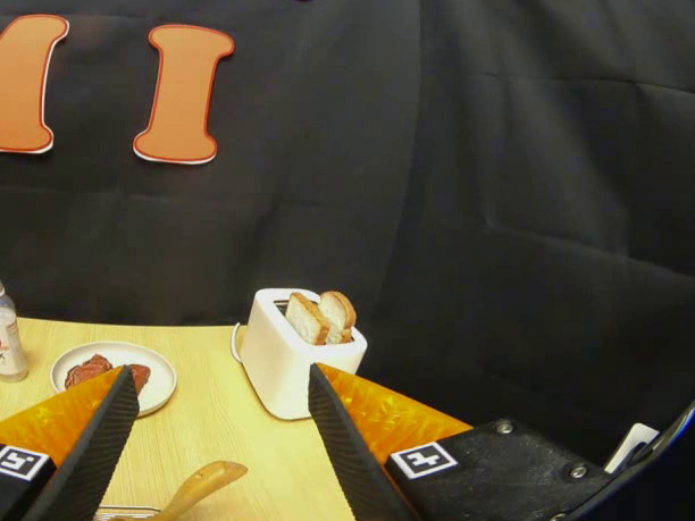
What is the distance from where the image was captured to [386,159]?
34.32 inches

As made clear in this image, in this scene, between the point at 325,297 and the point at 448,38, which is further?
the point at 448,38

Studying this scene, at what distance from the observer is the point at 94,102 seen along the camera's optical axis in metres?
0.484

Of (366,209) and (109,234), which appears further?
(366,209)

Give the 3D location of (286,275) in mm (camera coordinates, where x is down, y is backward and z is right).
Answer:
(40, -858, -142)

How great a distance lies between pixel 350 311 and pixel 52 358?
1.670 feet

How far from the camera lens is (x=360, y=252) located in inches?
36.91

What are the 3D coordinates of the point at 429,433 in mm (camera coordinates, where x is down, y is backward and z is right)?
(62, -105, 32)

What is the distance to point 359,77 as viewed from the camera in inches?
29.85

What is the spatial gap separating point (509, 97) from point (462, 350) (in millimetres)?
612

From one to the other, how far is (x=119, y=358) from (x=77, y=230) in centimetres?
29.9

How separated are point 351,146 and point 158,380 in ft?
2.215

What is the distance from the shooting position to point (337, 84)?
0.736m

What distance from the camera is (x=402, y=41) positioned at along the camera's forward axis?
79.0 centimetres

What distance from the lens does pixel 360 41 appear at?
2.385ft

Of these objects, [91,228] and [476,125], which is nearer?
[91,228]

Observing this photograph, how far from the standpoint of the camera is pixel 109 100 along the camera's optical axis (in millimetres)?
498

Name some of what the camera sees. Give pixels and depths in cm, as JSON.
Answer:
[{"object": "plate", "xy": [156, 367], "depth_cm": 53.2}]
